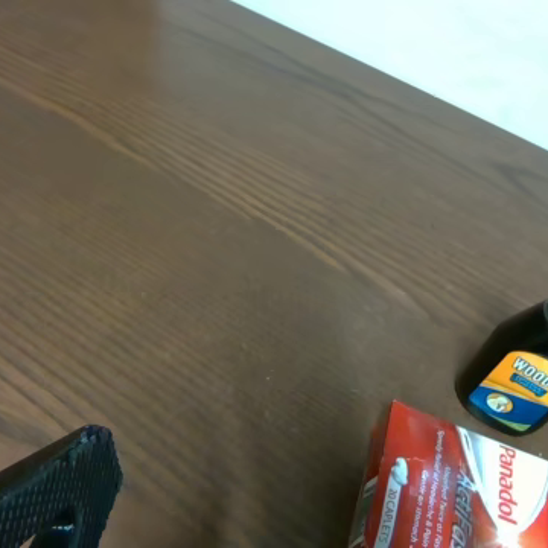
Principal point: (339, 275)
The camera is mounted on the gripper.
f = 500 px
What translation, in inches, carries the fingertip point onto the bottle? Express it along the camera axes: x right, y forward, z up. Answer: (3.7, 6.1, -0.7)
